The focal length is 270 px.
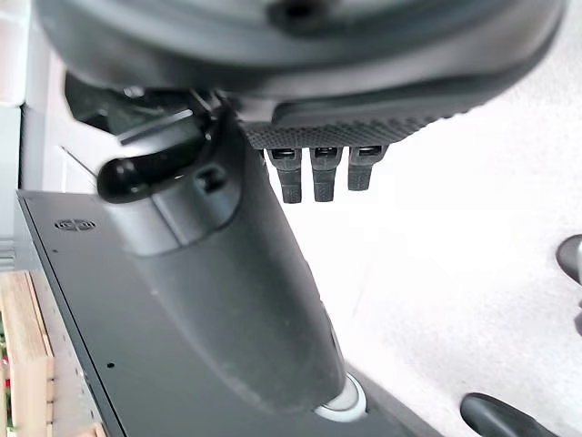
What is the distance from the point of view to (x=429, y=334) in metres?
0.484

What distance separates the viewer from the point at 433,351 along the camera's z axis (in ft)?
1.580

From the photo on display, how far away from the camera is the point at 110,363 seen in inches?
17.76

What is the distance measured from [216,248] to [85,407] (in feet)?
1.766

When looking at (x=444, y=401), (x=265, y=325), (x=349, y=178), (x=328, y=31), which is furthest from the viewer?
(x=444, y=401)

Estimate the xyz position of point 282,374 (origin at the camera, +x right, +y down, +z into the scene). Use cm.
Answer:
(-0.2, 4.1, 7.4)

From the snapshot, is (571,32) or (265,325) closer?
(265,325)

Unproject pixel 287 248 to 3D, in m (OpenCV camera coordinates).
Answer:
(-0.001, 0.006, 0.069)

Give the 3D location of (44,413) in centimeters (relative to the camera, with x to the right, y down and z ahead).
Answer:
(-52.0, 39.6, 55.5)

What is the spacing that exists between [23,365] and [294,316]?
2.384ft

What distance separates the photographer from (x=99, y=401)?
1.287ft

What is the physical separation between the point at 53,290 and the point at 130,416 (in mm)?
374

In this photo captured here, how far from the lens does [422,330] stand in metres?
0.491

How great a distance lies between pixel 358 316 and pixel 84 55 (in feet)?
1.931

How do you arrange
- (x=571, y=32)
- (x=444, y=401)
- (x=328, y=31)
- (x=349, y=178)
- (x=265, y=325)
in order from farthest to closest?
(x=444, y=401) > (x=571, y=32) > (x=349, y=178) > (x=265, y=325) > (x=328, y=31)

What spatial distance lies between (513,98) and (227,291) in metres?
0.502

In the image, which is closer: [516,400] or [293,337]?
[293,337]

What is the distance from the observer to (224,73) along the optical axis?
0.048 m

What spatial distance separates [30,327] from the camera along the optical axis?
0.586 metres

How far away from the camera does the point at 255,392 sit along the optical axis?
0.075 meters

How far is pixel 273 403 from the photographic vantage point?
0.255ft

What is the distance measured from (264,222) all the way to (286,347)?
0.113 feet

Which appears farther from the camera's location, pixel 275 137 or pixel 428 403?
pixel 428 403
